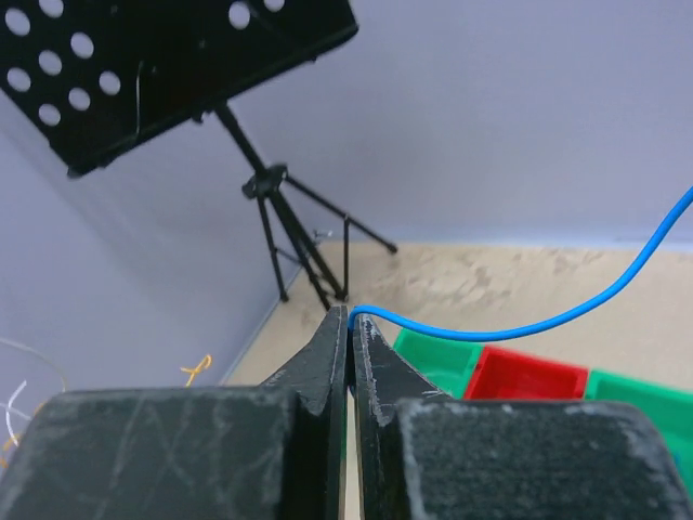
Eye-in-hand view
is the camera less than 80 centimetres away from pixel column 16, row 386 Yes.
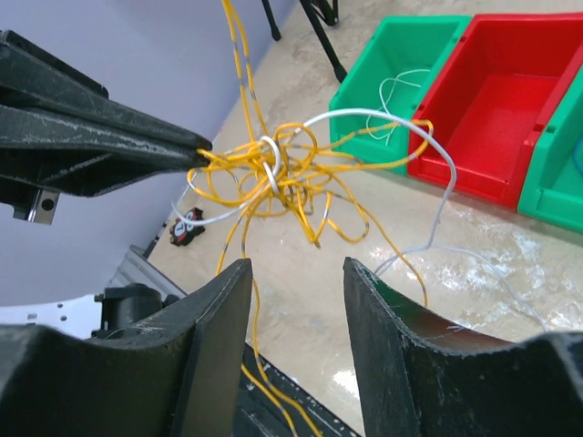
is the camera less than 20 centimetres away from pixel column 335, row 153 No.
